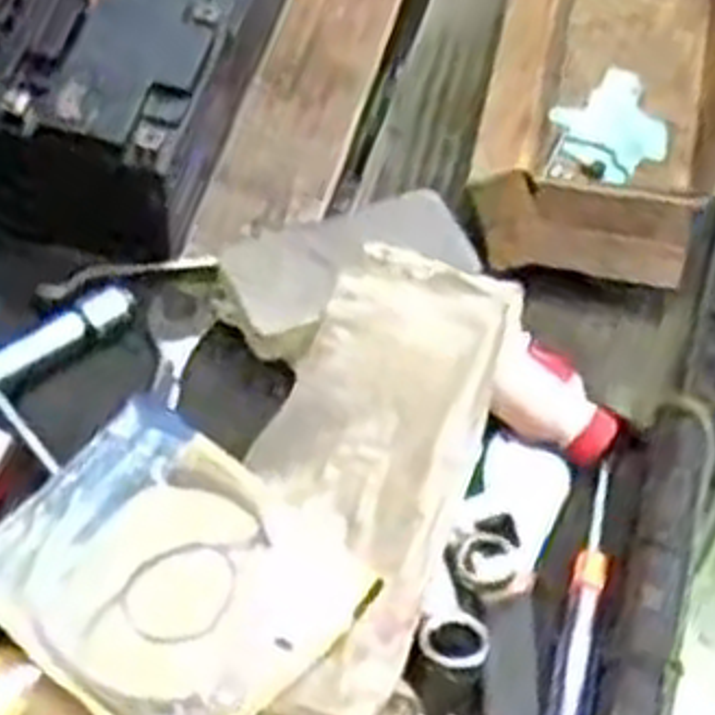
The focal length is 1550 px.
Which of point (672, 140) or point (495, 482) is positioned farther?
point (672, 140)

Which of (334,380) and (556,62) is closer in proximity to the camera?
(334,380)

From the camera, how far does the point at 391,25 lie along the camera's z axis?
0.932m

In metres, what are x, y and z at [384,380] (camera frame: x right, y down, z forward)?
(0.012, 0.010, 0.721)

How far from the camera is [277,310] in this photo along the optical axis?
2.570 feet

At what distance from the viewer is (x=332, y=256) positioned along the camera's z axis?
80.4 cm

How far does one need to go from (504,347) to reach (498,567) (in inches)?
4.13

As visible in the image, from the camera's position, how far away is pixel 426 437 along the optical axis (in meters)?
0.713

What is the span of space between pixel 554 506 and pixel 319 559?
132mm

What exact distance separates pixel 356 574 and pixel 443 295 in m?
0.136

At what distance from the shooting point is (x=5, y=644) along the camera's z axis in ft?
2.319

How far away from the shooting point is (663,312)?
817 millimetres

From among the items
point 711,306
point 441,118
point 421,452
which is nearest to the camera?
point 421,452

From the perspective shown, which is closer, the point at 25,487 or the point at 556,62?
the point at 25,487

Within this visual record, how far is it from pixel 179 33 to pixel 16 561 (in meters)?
0.280

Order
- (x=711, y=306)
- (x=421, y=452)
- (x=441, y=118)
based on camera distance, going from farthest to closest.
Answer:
1. (x=711, y=306)
2. (x=441, y=118)
3. (x=421, y=452)

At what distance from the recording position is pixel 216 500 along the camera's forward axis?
2.361 ft

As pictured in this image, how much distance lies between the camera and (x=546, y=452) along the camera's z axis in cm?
76.7

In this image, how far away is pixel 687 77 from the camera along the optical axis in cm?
90.7

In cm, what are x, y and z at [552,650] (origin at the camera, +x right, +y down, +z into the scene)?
(8.9, 13.3, 72.2)

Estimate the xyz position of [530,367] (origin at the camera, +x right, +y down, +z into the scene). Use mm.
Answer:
(84, 4, 760)

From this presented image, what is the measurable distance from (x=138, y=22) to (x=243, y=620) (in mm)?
314

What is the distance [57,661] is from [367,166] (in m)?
0.328
